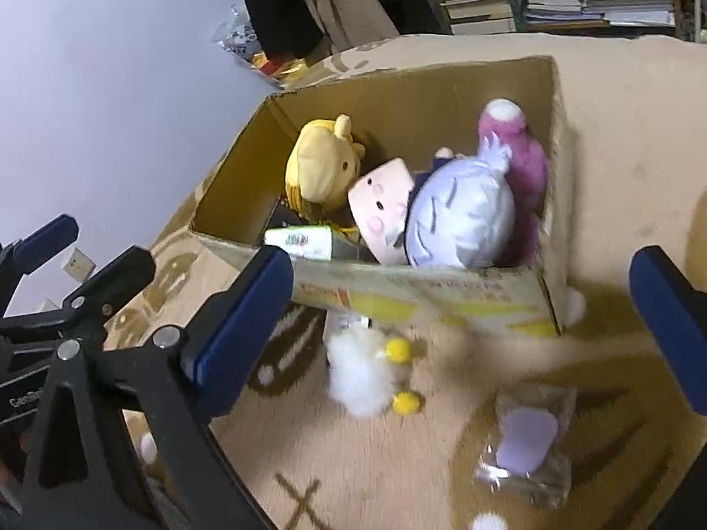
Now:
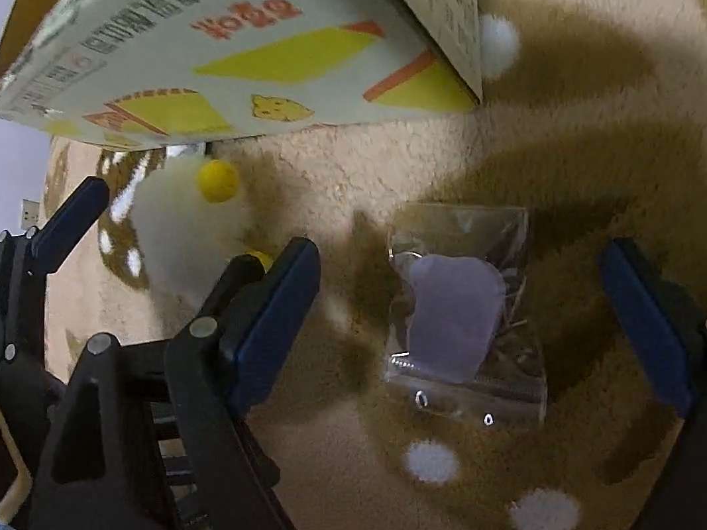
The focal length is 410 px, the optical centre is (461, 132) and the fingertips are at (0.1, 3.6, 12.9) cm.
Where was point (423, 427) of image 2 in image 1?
[490, 505]
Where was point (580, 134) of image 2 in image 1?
[611, 357]
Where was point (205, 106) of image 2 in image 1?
[406, 309]
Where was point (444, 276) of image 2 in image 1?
[525, 419]
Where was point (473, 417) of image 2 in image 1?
[525, 496]
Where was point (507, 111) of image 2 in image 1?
[573, 341]
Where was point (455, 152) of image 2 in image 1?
[543, 358]
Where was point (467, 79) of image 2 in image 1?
[560, 327]
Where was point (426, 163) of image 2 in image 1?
[525, 362]
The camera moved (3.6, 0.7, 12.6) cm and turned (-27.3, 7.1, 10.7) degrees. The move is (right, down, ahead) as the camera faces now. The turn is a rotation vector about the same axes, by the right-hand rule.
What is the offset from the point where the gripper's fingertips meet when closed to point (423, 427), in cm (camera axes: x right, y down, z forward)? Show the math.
Match in image 1: (490, 505)
Lens distortion: too large to triangulate
Depth: about 11.8 cm
Right of the camera: about -1.4 cm
Down from the camera: about 10.5 cm
From the fingertips = (right, down, depth) - fingertips = (-1.4, 10.5, 11.8) - (0.1, 3.6, 12.9) = (-1.5, 6.9, -1.1) cm
Between the fingers? no
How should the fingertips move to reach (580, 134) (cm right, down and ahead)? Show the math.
Match in image 1: (611, 357)
Lens distortion: too large to triangulate
Depth: about 12.7 cm
Right of the camera = (x - centre x) * depth / focal length = (580 - 461) * 12.7 / 410 = 3.7 cm
Down from the camera = (y - centre y) * depth / focal length = (134 - 132) * 12.7 / 410 = 0.1 cm
From the fingertips = (right, down, depth) - fingertips = (3.7, 0.1, 12.7) - (0.1, 3.6, 12.9) = (3.6, -3.5, -0.2) cm
Between the fingers? no
